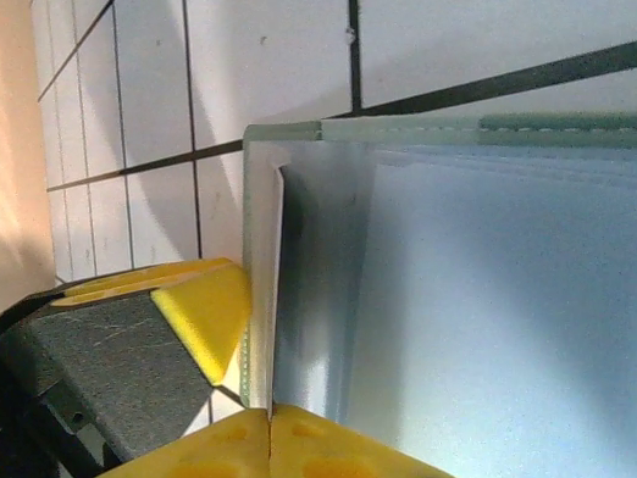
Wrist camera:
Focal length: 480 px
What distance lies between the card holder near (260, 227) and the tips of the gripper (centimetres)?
8.0 centimetres

